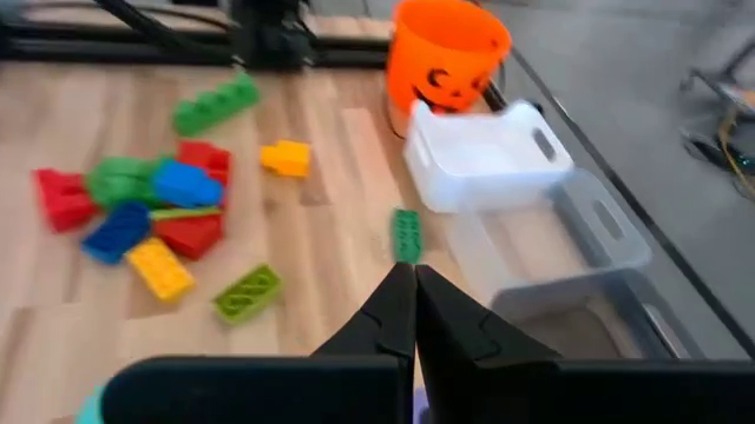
From the image, the width of the green brick at (x=253, y=292) is estimated at 4 centimetres.
The green brick at (x=253, y=292) appears at a camera distance of 37 centimetres.
In real life, the green brick at (x=253, y=292) is about 6 centimetres long.
The picture puts the yellow brick at (x=163, y=272) at a depth of 37 centimetres.
